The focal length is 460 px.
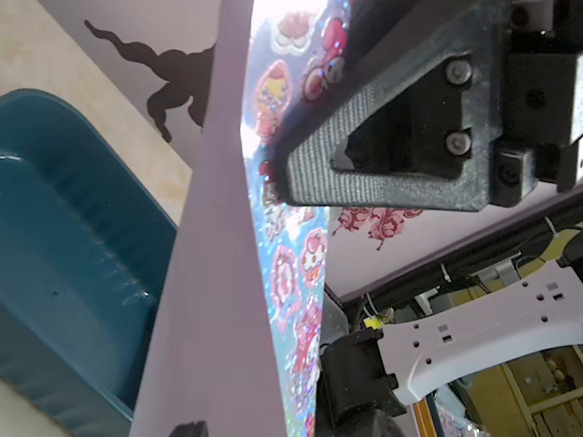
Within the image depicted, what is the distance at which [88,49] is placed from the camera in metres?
0.586

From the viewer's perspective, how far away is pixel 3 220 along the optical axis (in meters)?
0.326

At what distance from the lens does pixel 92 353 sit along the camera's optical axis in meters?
0.347

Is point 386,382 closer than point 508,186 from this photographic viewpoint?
No

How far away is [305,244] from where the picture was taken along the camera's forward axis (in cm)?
14.3

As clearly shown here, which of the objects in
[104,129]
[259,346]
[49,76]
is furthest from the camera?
[104,129]

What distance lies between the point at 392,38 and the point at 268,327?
0.279 ft

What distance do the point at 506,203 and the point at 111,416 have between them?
24.6 centimetres

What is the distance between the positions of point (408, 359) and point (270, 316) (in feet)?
1.193

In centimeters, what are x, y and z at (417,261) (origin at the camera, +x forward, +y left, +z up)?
(87.7, -23.6, -7.4)

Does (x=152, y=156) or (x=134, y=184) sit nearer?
(x=134, y=184)

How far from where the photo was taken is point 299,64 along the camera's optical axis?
0.398ft

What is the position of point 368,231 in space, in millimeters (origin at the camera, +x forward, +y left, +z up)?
(824, -137, -19)

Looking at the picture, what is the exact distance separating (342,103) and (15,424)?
284mm

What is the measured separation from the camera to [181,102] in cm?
64.6

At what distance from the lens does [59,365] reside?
258 mm

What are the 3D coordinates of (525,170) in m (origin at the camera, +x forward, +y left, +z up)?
(0.152, -0.076, 0.015)

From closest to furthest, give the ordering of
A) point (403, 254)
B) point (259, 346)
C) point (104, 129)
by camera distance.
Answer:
point (259, 346) < point (104, 129) < point (403, 254)

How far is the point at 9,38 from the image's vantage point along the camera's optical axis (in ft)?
1.367

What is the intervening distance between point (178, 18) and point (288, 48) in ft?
1.708

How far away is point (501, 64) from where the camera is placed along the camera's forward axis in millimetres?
139

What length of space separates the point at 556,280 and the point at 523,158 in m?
0.336
